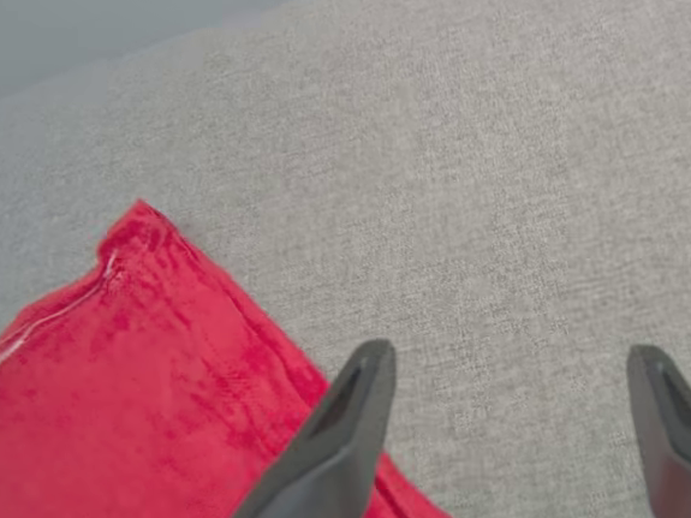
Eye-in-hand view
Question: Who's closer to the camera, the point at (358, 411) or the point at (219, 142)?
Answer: the point at (358, 411)

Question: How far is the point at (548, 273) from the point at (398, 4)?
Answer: 7 in

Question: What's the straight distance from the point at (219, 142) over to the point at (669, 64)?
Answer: 7 in

